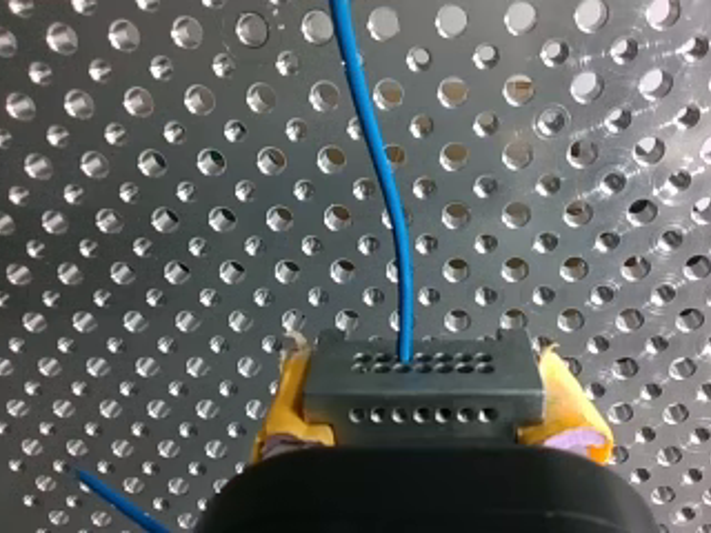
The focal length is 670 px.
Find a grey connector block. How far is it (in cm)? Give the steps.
Position in the image: (452, 398)
Opposite edges: (305, 388), (541, 388)
Size in pixels = 541 − 305 = 236 px
Actual size ≈ 4.3 cm
Distance = focal length × actual size / size in pixels = 670 × 4.3 / 236 = 12.2 cm
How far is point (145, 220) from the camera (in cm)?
23.3
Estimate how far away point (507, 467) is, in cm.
8.2
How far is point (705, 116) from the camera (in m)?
0.204
